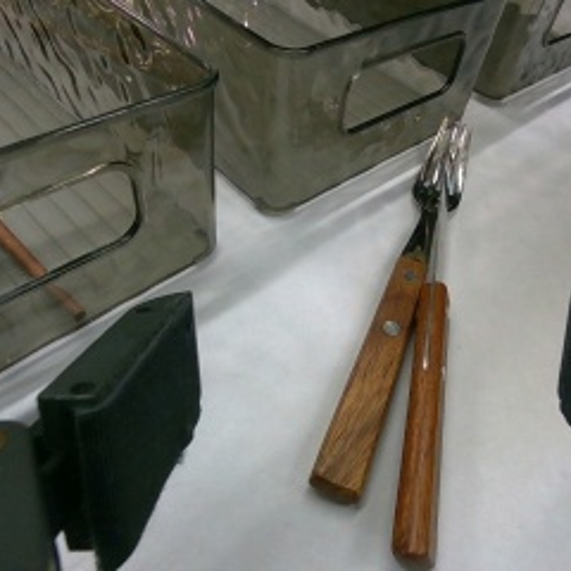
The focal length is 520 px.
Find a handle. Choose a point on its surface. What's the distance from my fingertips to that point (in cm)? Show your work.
Where the fingertips would meet: pixel (384, 320), depth ≈ 11.4 cm
Handle: pixel (341, 467), depth ≈ 15.2 cm
Forward = object depth - fingertip depth = 15.2 - 11.4 = 3.8 cm
Right of the fingertips ≈ -0.9 cm
Down from the fingertips ≈ 4.6 cm
Total distance = √(forward² + right² + down²) = √(3.8² + (-0.9)² + 4.6²) = 6.0 cm
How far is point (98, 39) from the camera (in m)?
0.200
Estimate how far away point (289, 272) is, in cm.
21.2
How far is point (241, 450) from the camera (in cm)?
16.1
